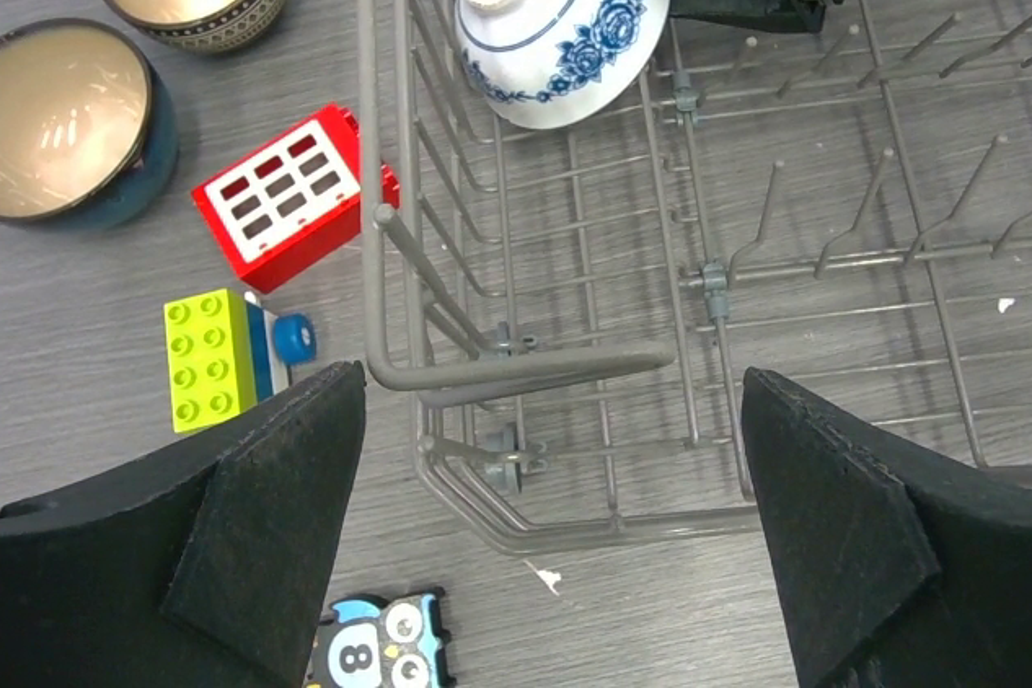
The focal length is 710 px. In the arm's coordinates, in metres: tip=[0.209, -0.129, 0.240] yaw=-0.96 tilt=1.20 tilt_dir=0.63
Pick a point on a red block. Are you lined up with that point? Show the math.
Red block: pixel (281, 202)
Going straight down, the gripper lands at: (577, 477)
Offset right in the image ≈ -0.161 m
Offset up in the image ≈ 0.145 m
Image right, in the arm's axes = (cos(yaw), sin(yaw)) = (cos(-0.96), sin(-0.96)) = (0.574, -0.819)
Image up, in the arm's axes = (-sin(yaw), cos(yaw)) = (0.819, 0.574)
Move = offset right × image right + offset up × image up = -0.161 × (0.574, -0.819) + 0.145 × (0.819, 0.574) = (0.026, 0.215) m
Target = tip + move = (0.209, -0.129) + (0.026, 0.215) = (0.235, 0.086) m
Distance to move = √(0.026² + 0.215²) = 0.217 m
Lined up (within 0.02 m)? 0.217 ≥ 0.02, so no
